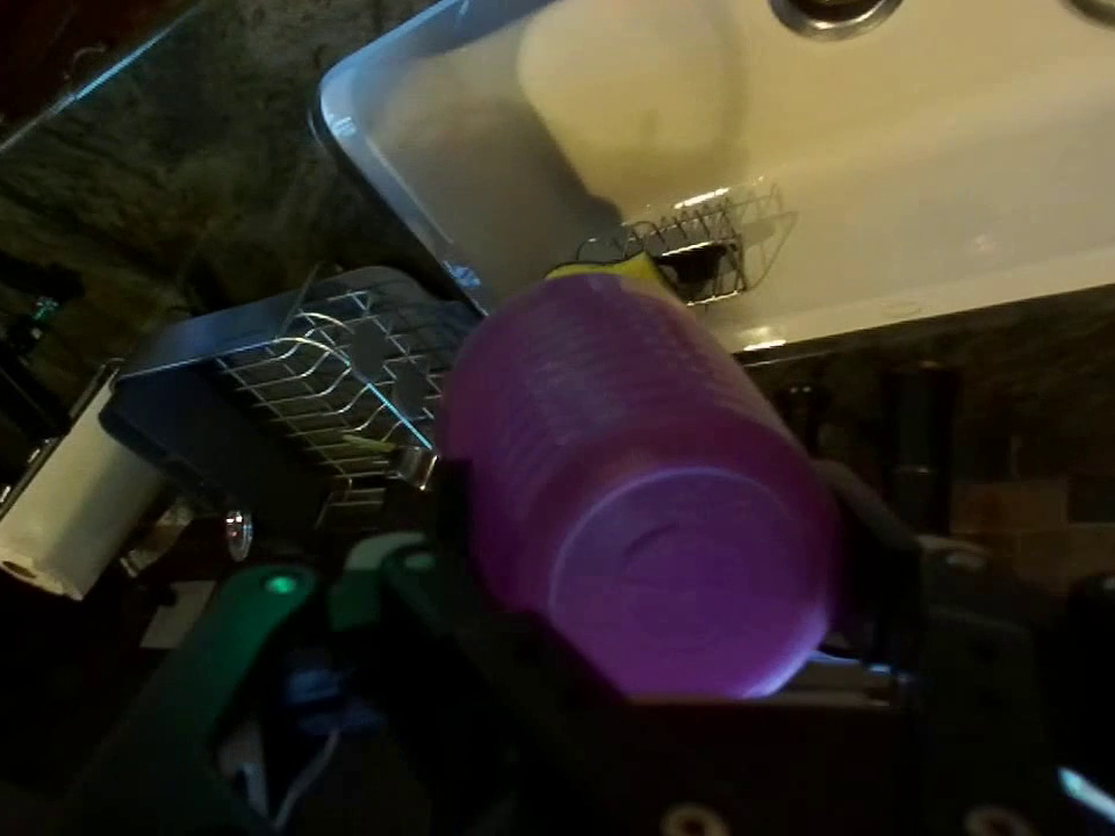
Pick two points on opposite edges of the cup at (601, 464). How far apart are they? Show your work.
Physical size ≈ 9.0 cm
Endpoints: (475, 332), (797, 670)
Apparent size = √((797 - 475)² + (670 - 332)²) = 467 px
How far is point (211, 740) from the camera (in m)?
0.087
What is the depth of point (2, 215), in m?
0.935
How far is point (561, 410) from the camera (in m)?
0.146
